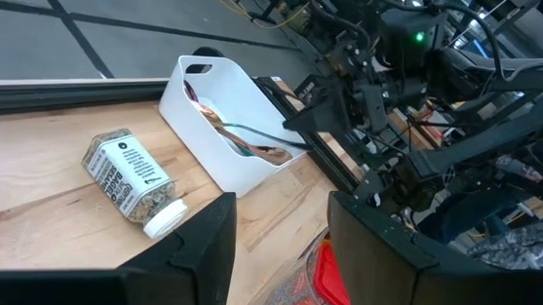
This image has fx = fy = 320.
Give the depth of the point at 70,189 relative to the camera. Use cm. Approximately 28 centimetres.
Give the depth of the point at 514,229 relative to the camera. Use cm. Approximately 221 centimetres.
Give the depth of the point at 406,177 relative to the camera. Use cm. Approximately 60 centimetres.
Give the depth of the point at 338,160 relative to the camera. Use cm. Approximately 70 centimetres.
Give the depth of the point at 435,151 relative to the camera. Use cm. Approximately 59 centimetres.
